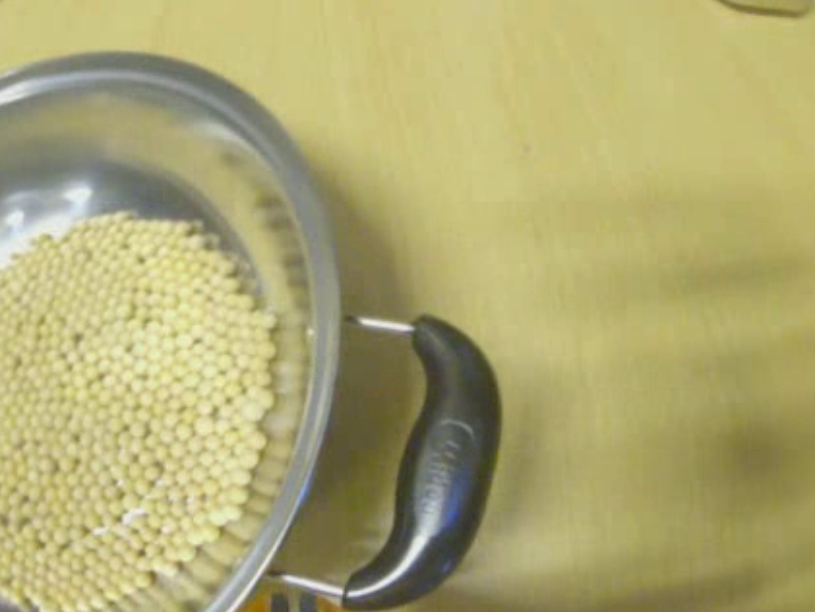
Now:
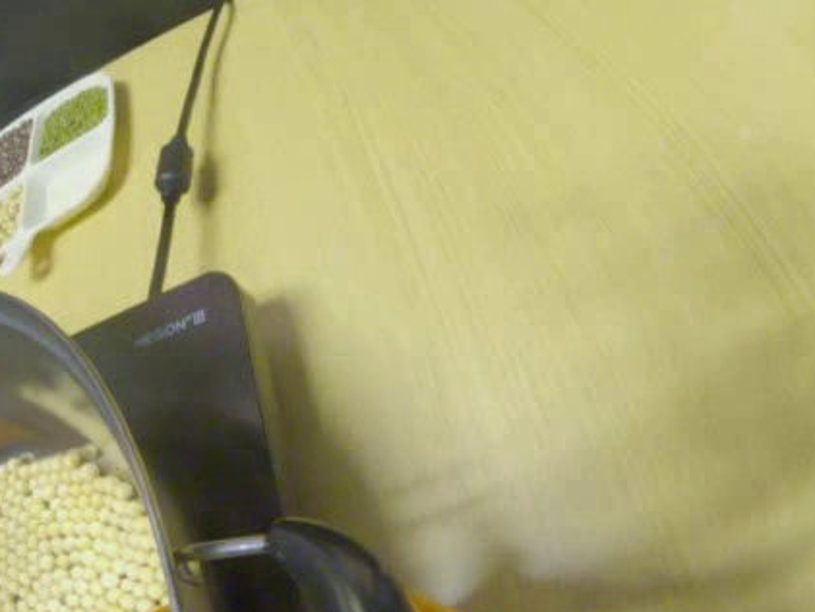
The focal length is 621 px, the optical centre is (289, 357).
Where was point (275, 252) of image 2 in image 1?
out of view
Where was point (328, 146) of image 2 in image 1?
out of view
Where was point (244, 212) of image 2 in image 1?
out of view
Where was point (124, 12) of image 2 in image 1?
out of view
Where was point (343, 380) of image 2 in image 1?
out of view
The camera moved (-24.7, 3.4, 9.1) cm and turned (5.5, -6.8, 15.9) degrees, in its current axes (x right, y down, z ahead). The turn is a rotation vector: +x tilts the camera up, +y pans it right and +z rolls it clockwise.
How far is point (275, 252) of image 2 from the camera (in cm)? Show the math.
Match in image 1: out of view, so can't triangulate
Estimated depth ≈ 30.4 cm
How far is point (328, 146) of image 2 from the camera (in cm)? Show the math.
Match in image 1: out of view, so can't triangulate
Estimated depth ≈ 31.5 cm
